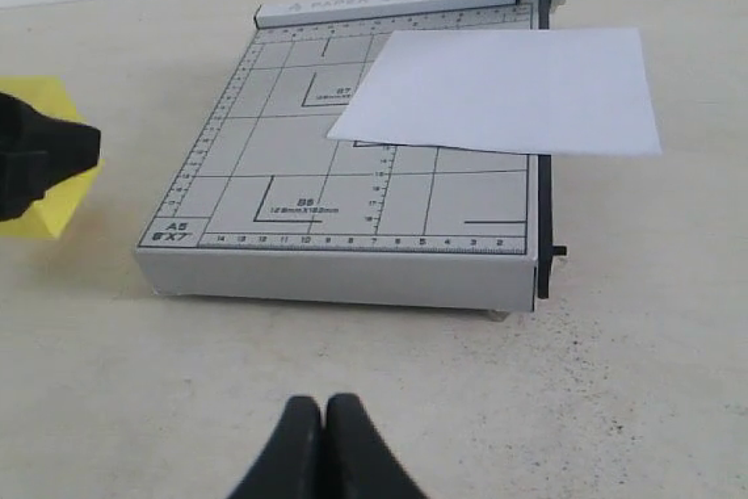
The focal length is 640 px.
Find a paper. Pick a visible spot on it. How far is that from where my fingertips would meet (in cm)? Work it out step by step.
Where the fingertips would meet: pixel (322, 438), depth ~ 12.0 cm
Paper: pixel (551, 92), depth ~ 31.4 cm
Ahead = object depth - fingertip depth = 31.4 - 12.0 = 19.4 cm
Right of the fingertips ~ 11.0 cm
Down from the fingertips ~ -11.6 cm
Total distance = sqrt(ahead**2 + right**2 + down**2) = sqrt(19.4**2 + 11.0**2 + (-11.6)**2) = 25.1 cm
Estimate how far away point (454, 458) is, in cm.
23.6
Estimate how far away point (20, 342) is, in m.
0.33
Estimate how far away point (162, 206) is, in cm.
31.6
